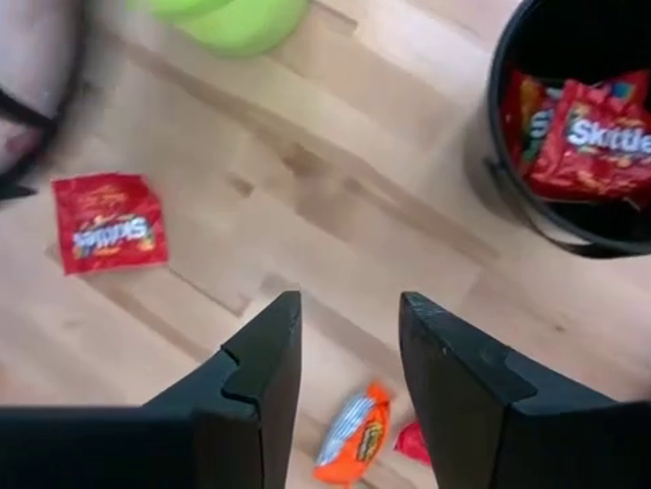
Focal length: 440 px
Query: Would the red candy packet located at 109,205 go between two walls 30mm apart? True or false?
Result: false
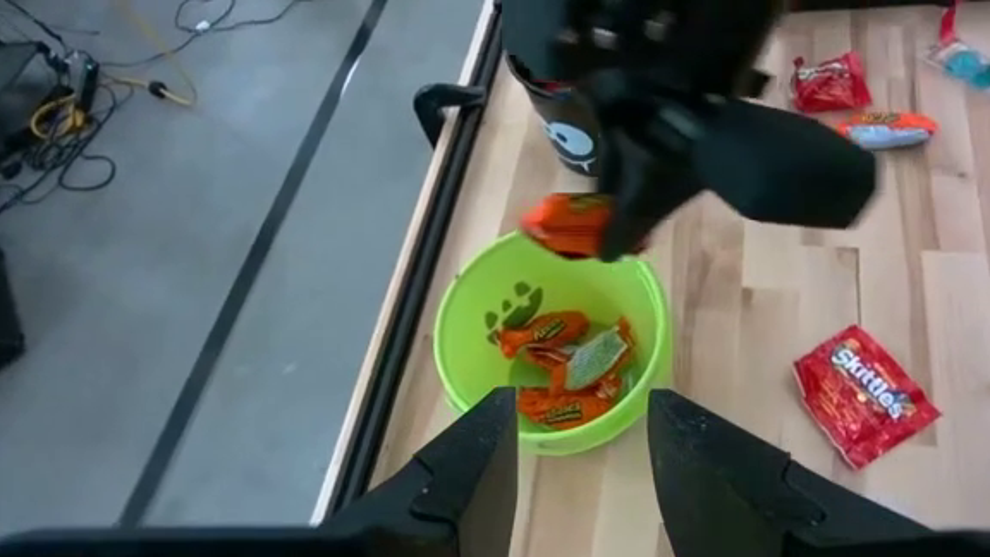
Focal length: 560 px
Query: Would the red packet located at 867,404 go between two walls 30mm apart? True or false?
Result: false
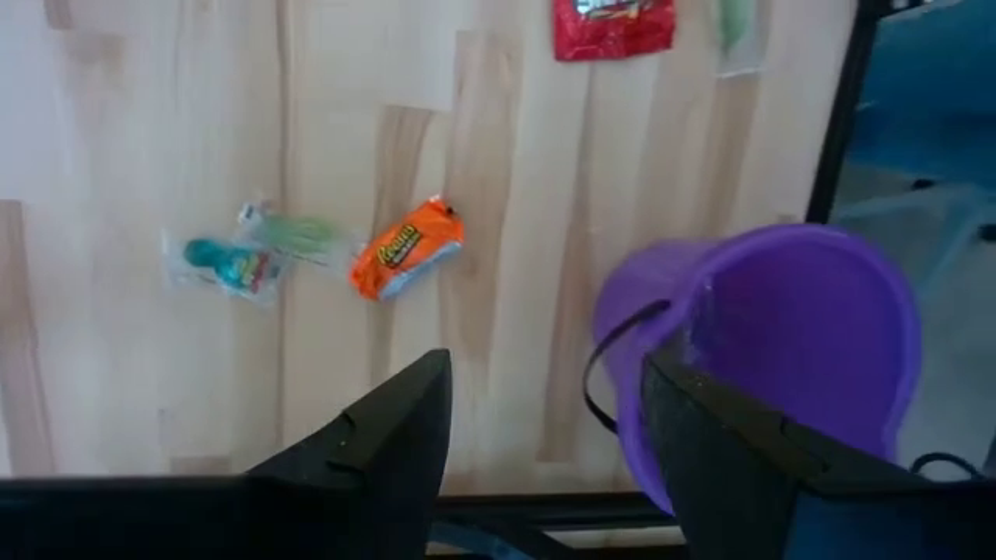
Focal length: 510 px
Query: Would the small orange packet located at 424,240 go between two walls 80mm apart? True or false?
Result: true
